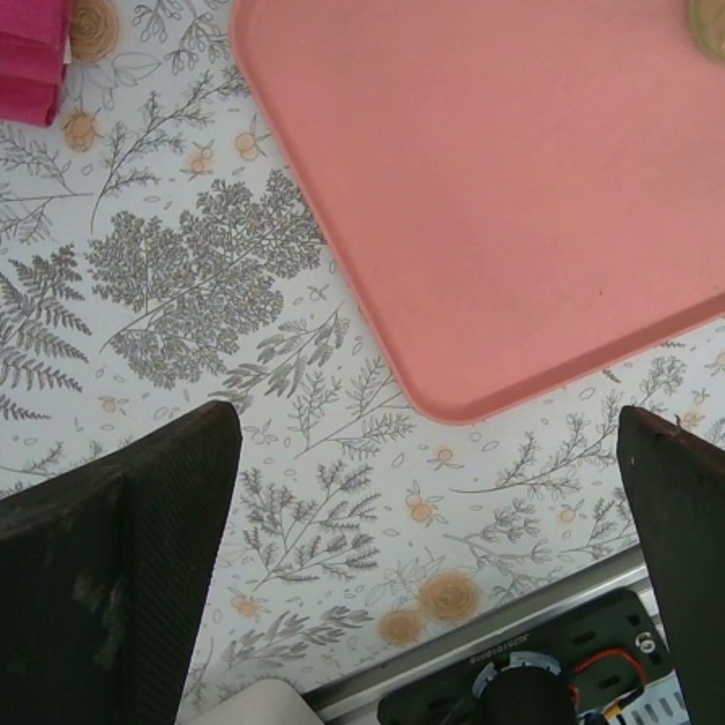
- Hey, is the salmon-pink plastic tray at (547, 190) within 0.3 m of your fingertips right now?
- Yes.
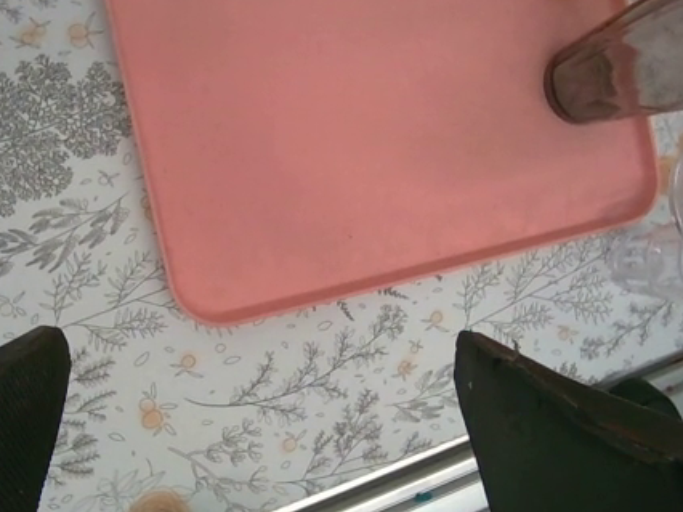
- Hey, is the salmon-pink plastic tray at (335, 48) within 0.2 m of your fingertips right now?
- No.
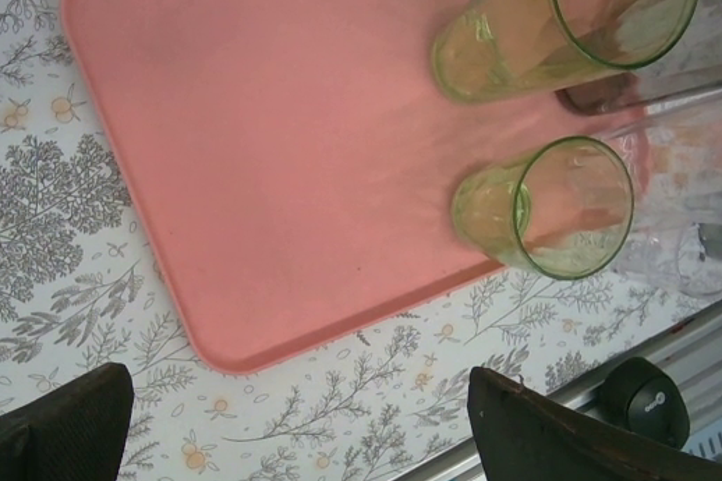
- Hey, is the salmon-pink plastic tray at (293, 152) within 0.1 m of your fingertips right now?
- No.
